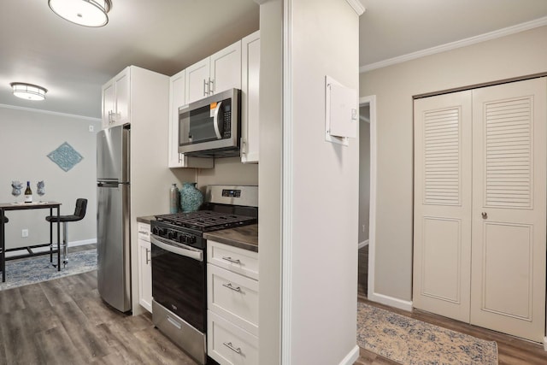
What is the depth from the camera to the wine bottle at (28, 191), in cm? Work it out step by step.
Opposite edges: (28, 181), (28, 202)
Actual size across the line of sight ≈ 32.1 cm
Size in pixels = 202 − 181 = 21 px
Focal length ≈ 260 px
Depth = focal length × actual size / size in pixels = 260 × 32.1 / 21 = 397.4 cm
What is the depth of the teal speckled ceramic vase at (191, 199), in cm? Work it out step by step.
Opposite edges: (191, 182), (191, 211)
Actual size across the line of sight ≈ 29.7 cm
Size in pixels = 211 − 182 = 29 px
Depth = focal length × actual size / size in pixels = 260 × 29.7 / 29 = 266.3 cm
